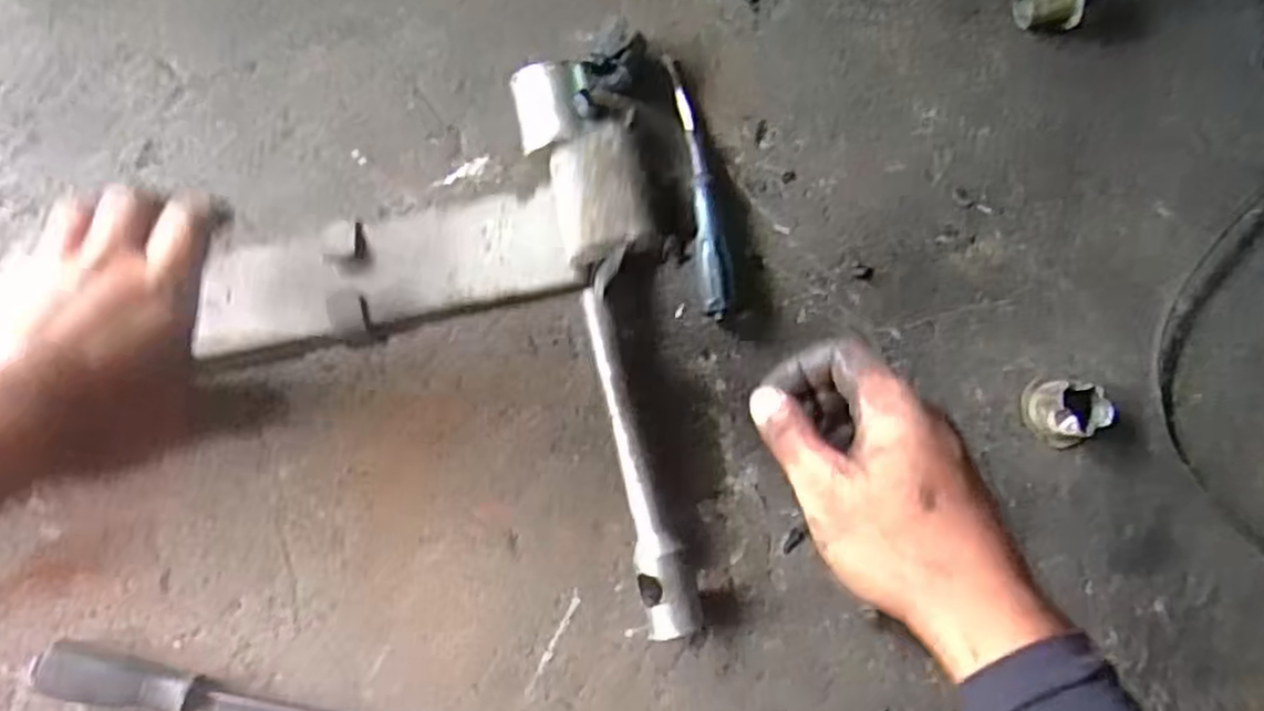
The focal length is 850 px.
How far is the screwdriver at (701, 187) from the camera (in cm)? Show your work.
Edges: (675, 61), (719, 320)
Actual size across the view: about 19.2 cm
Size in the image = sqrt((719 - 675)^2 + (320 - 61)^2) = 263 px
Depth = focal length * actual size / size in the image = 850 * 19.2 / 263 = 62.1 cm
